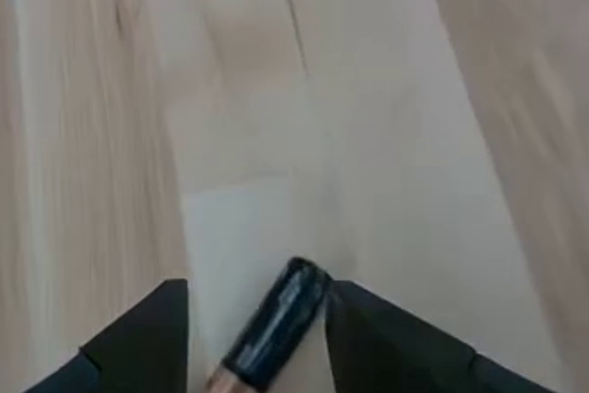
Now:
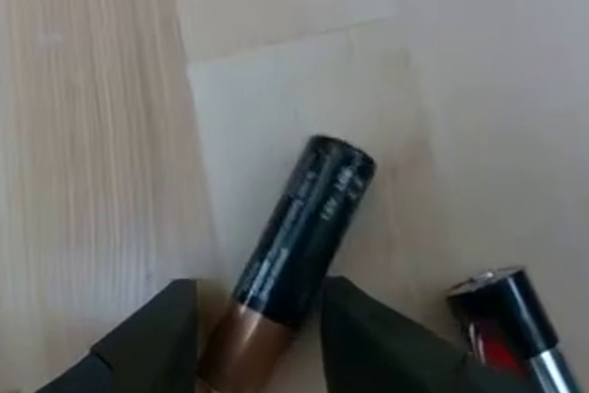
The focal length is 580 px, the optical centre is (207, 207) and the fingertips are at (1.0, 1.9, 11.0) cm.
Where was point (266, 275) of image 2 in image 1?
[248, 354]
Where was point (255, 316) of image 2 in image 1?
[236, 379]
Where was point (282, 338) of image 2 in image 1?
out of view
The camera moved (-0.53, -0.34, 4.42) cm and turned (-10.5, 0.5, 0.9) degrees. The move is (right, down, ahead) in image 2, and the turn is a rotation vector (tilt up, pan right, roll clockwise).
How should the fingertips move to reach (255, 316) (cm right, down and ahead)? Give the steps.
Same point in image 1: (236, 379)
Lens distortion: small
With the camera's turn undone = (236, 379) rotated by (10.5, -0.5, -0.9) degrees = (232, 268)
Disparity in y = 268 - 316 = -48 px
Pixels from centre = 268 - 207 = 61 px
Depth = (focal length * move down - pixels from centre * move ahead) / disparity = (580 * (-0.34) - 61 * 4.42) / (-48) = (-197.2 - 269.62) / (-48) = -466.82 / (-48) = 9.7 cm
Right of the camera = (x - centre x) * depth / focal length = (255 - 207) * 9.7 / 580 = 0.8 cm
Down from the camera = (y - centre y) * depth / focal length = (316 - 207) * 9.7 / 580 = 1.8 cm
Offset = (right, down, depth) - fingertips = (0.8, 1.8, 9.7) - (1.0, 1.9, 11.0) = (-0.2, -0.1, -1.3) cm
Between the fingers? yes
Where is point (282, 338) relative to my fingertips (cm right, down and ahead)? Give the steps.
Same point in image 1: out of view, so can't triangulate
Estimated depth: about 10.5 cm
Right of the camera = (x - centre x) * depth / focal length = (282 - 207) * 10.5 / 580 = 1.4 cm
Down from the camera = (y - centre y) * depth / focal length = (338 - 207) * 10.5 / 580 = 2.4 cm
Offset = (right, down, depth) - fingertips = (1.4, 2.4, 10.5) - (1.0, 1.9, 11.0) = (0.4, 0.5, -0.5) cm
Between the fingers? yes
